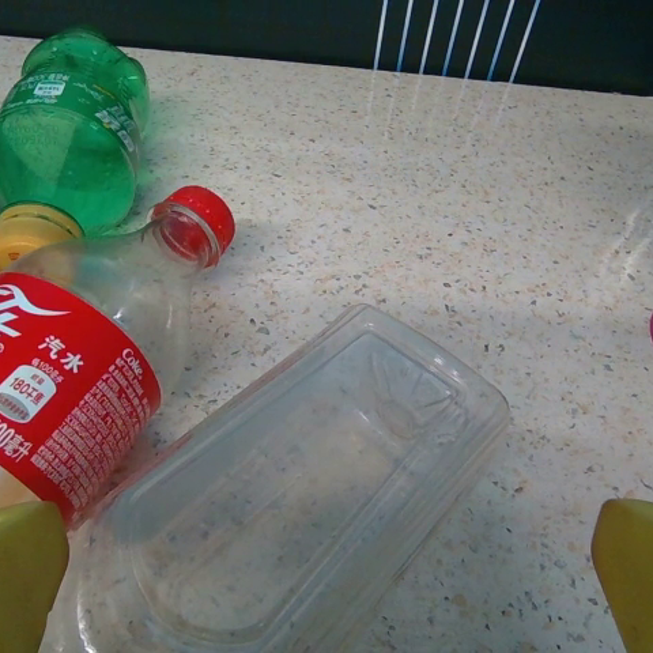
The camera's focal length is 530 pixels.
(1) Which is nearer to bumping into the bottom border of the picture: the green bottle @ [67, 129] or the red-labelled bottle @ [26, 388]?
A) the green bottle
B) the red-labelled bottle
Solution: B
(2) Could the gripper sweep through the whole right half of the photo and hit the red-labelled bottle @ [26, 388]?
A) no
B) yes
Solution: A
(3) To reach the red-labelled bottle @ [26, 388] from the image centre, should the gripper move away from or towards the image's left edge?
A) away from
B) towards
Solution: B
